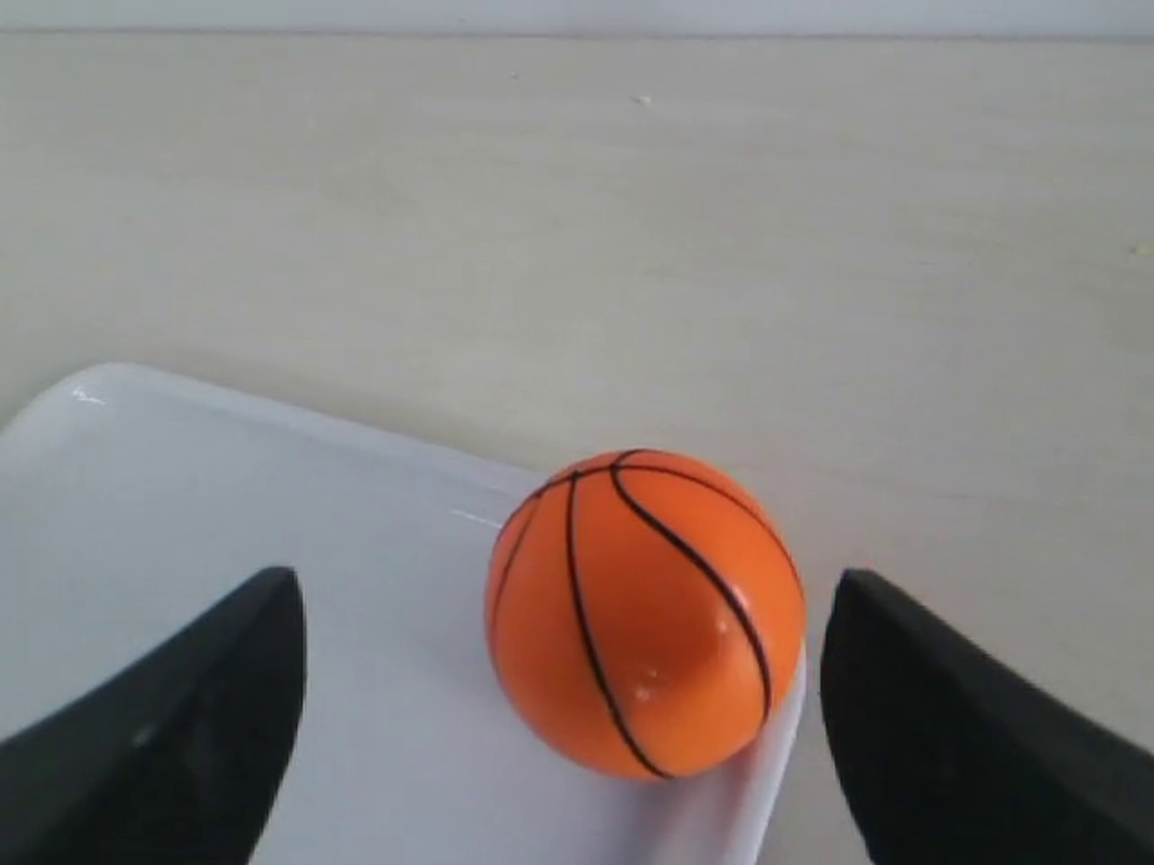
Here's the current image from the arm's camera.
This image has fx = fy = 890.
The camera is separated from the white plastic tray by 0.270 meters.
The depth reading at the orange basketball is 0.131 meters.
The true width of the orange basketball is 0.051 meters.
